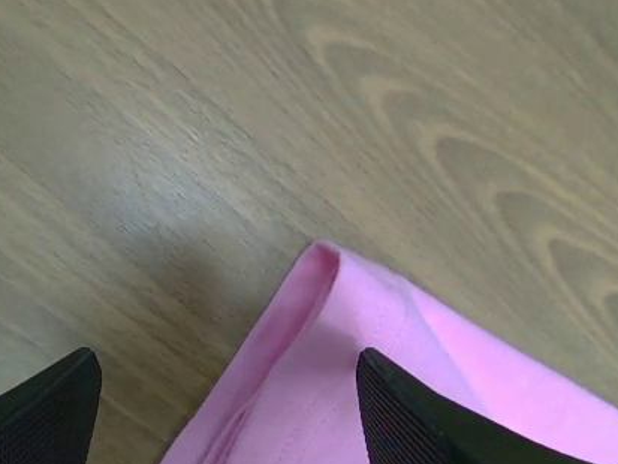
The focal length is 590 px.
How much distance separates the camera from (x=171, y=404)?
0.546ft

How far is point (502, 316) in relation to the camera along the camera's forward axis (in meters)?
0.192

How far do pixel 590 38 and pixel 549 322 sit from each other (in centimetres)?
9.3

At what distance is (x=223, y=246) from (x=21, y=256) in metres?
0.058

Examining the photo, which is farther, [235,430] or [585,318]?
[585,318]

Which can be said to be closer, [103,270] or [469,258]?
[103,270]

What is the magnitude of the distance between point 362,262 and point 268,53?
2.69 inches

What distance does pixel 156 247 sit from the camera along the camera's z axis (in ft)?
0.552

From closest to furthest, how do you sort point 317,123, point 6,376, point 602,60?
point 6,376 → point 317,123 → point 602,60

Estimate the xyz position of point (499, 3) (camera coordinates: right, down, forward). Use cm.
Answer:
(5.9, -7.1, 19.8)

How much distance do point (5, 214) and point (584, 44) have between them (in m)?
0.188

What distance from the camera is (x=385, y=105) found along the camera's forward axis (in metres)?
0.187

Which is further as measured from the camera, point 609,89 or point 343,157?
point 609,89

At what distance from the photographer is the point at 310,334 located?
169 mm

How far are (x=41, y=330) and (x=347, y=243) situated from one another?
3.71 inches

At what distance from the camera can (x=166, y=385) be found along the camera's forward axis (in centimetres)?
16.6

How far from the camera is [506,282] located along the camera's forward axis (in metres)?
0.193

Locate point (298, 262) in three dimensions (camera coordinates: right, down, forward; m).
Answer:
(-0.003, 0.009, 0.176)

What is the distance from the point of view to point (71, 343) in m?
0.161

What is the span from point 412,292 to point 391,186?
0.109ft

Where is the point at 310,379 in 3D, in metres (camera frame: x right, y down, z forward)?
(0.000, 0.044, 0.173)

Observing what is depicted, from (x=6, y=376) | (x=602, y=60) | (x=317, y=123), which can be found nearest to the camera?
(x=6, y=376)

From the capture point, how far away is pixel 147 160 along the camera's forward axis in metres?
0.169
